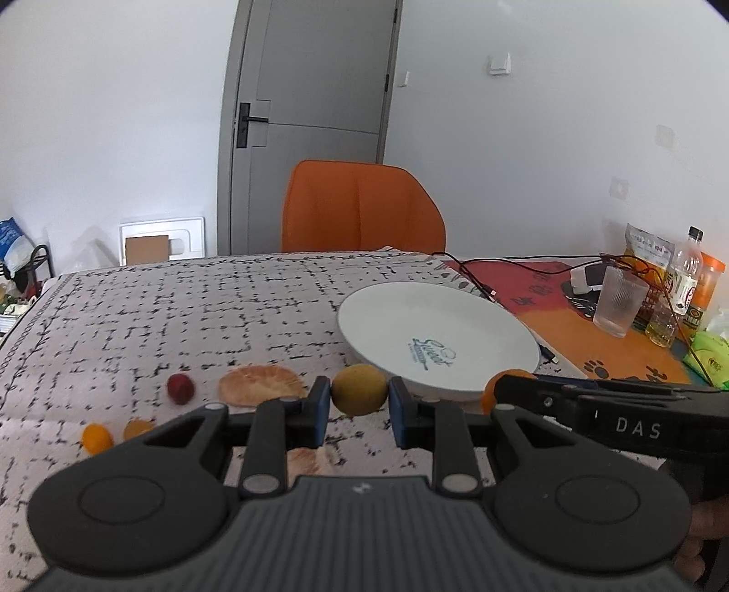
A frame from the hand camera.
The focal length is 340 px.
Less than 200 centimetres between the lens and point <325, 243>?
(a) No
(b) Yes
b
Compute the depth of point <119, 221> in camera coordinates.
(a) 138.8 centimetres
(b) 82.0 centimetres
a
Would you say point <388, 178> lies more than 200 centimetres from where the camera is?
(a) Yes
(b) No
b
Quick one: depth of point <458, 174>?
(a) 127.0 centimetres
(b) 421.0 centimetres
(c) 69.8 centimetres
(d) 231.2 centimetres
a
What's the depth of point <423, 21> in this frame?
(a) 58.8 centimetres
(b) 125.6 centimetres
b
